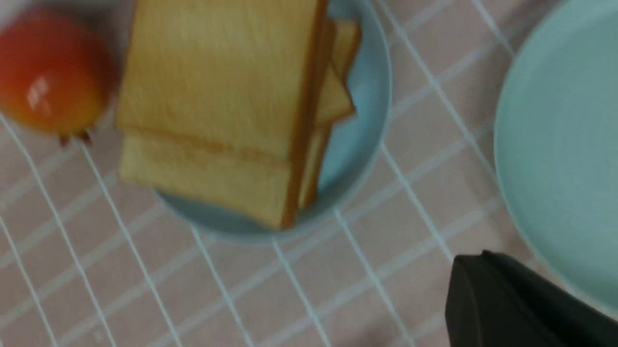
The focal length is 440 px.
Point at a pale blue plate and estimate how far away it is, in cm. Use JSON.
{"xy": [362, 120], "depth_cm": 29.2}
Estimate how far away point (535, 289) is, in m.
0.097
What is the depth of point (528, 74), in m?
0.271
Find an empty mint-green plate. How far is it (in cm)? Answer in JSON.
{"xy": [559, 144], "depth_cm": 27.8}
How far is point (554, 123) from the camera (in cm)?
27.9
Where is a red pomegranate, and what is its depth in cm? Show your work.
Pixel: (53, 76)
Endpoints: (26, 126), (76, 21)
Apparent size = sqrt((76 - 26)^2 + (126 - 21)^2) = 116 px
Physical size: about 7.6 cm
Distance from the camera = focal length * physical size / apparent size = 440 * 7.6 / 116 = 28.8 cm
